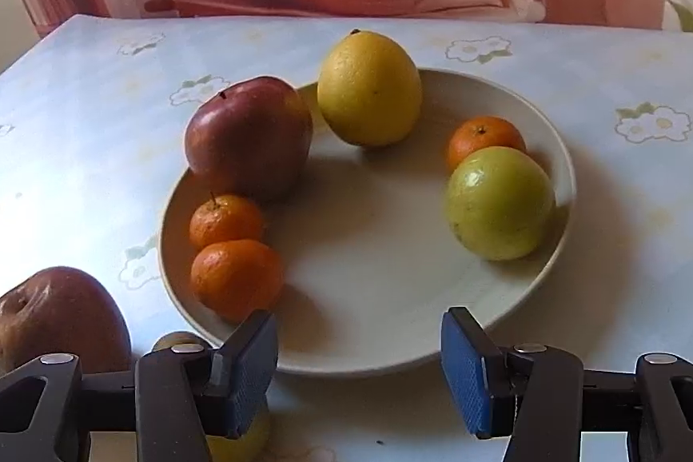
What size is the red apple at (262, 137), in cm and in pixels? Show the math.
Real size: about 6.1 cm
Edge pixels: (187, 126), (309, 145)
Apparent size = sqrt((309 - 187)^2 + (145 - 126)^2) = 123 px
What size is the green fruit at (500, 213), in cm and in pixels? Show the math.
Real size: about 4.5 cm
Edge pixels: (500, 147), (500, 260)
Apparent size = 260 - 147 = 113 px
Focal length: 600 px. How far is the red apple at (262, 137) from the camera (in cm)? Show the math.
Depth = focal length * real size / apparent size = 600 * 6.1 / 123 = 29.8 cm
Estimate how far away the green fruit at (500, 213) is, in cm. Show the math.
Depth = focal length * real size / apparent size = 600 * 4.5 / 113 = 23.9 cm
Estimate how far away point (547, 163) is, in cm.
26.8
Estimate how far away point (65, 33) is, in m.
0.592
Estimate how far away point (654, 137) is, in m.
0.298
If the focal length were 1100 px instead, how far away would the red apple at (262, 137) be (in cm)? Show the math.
Depth = focal length * real size / apparent size = 1100 * 6.1 / 123 = 54.6 cm
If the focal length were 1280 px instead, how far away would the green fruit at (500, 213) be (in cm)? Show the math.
Depth = focal length * real size / apparent size = 1280 * 4.5 / 113 = 51.0 cm
